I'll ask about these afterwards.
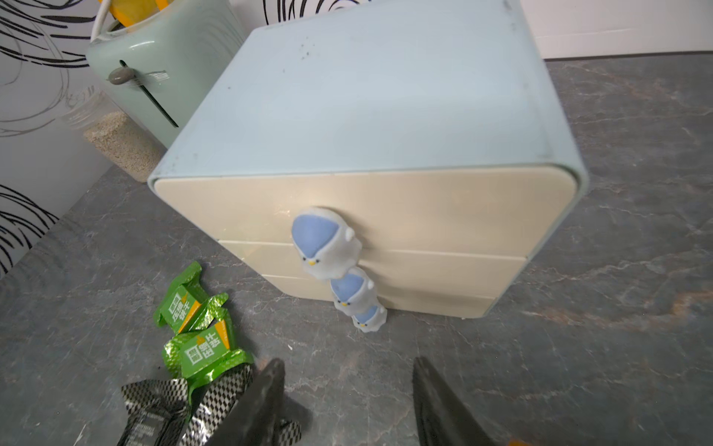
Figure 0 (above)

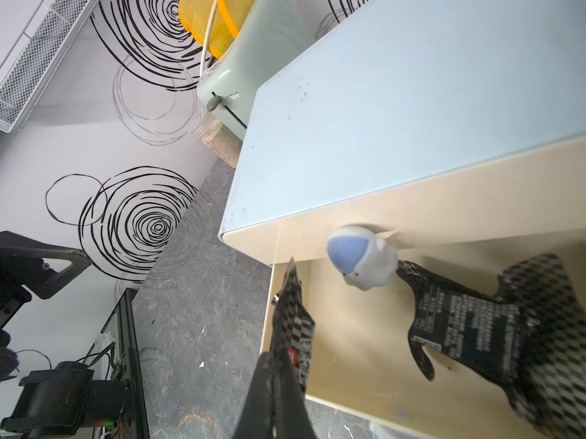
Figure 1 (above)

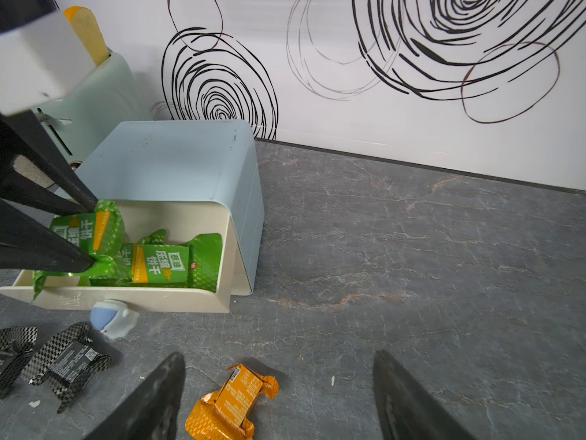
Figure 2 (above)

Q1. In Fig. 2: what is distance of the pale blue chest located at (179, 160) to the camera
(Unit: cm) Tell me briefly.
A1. It's roughly 23.7 cm from the lens.

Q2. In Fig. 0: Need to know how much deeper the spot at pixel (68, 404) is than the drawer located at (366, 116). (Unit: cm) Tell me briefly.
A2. Close to 14.8 cm.

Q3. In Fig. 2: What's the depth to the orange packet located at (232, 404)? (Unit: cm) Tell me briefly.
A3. It's about 23.6 cm away.

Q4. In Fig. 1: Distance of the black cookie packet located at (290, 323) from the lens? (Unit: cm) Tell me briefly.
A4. Roughly 9.9 cm.

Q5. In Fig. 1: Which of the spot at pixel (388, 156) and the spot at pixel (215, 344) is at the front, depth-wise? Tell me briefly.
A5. The spot at pixel (388, 156) sits closer.

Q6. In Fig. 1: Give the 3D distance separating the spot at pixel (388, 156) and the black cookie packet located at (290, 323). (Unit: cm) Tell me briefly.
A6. Somewhere around 7.1 cm.

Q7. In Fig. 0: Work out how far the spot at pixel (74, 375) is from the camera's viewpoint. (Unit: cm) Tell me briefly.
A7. It's roughly 26.1 cm from the lens.

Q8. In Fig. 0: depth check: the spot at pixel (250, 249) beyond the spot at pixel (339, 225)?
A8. Yes.

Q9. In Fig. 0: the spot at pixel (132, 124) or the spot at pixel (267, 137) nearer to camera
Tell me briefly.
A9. The spot at pixel (267, 137) is nearer.

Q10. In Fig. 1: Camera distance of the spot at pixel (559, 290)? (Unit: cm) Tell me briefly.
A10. It's roughly 11.8 cm from the lens.

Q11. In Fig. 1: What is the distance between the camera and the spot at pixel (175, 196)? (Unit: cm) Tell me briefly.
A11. Close to 67.3 cm.

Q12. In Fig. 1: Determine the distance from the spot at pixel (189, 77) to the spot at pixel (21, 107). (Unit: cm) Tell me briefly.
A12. Straight line: 34.3 cm.

